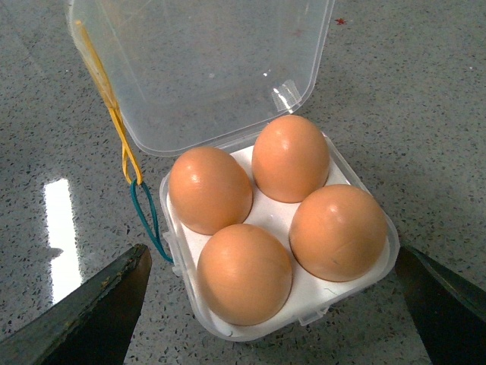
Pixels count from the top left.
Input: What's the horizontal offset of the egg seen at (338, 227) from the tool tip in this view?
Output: Right 3.0 cm
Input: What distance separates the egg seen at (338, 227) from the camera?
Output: 12.2 cm
